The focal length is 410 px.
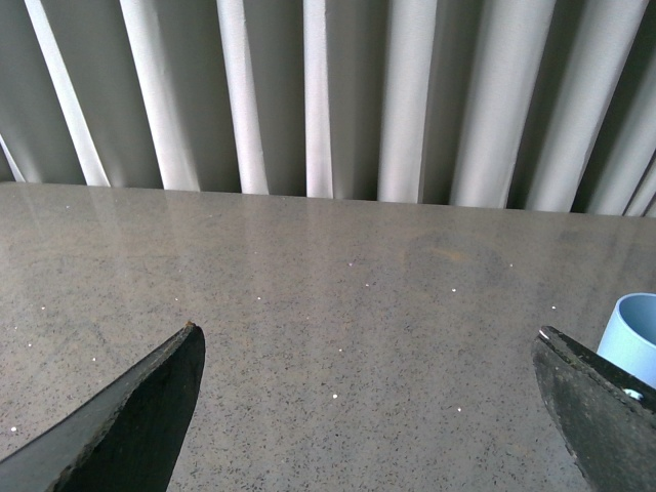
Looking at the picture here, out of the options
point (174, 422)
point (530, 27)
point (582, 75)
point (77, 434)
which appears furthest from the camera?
point (582, 75)

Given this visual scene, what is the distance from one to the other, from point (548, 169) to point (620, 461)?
70.3 centimetres

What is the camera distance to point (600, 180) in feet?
2.265

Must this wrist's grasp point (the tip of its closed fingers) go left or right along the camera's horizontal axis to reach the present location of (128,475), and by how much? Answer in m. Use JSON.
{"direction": "left", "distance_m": 0.043}

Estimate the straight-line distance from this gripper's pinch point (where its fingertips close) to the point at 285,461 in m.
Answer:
0.266

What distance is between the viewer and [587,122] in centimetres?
61.1

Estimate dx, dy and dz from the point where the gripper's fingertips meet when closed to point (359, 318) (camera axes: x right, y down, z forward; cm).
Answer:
(2.7, 5.4, 36.4)

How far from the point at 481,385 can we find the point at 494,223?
357 mm

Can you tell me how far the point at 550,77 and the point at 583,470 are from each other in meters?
0.672

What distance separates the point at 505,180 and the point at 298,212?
0.354 meters

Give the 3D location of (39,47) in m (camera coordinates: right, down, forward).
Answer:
(-0.477, -0.338, 0.672)

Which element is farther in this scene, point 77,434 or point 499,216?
point 499,216

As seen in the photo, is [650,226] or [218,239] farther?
[650,226]

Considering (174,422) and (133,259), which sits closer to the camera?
(174,422)

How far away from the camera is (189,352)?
90 millimetres

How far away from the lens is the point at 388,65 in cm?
61.2

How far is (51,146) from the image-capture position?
0.768m

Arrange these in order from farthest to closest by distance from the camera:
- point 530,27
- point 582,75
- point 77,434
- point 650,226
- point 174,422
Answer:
point 650,226 > point 582,75 > point 530,27 > point 174,422 > point 77,434

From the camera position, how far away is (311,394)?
0.376 meters

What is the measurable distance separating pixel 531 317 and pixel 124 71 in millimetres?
717

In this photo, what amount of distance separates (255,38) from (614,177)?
0.617 m

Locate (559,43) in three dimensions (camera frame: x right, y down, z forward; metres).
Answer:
(0.332, -0.298, 0.580)

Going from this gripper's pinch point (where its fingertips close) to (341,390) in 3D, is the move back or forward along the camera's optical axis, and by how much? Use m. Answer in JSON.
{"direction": "forward", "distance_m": 0.278}

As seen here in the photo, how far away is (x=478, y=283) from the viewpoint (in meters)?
0.526

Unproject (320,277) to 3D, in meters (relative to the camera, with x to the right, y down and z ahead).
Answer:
(-0.009, 0.033, 0.535)

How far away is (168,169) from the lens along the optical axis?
0.745 m

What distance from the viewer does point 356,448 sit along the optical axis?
331mm
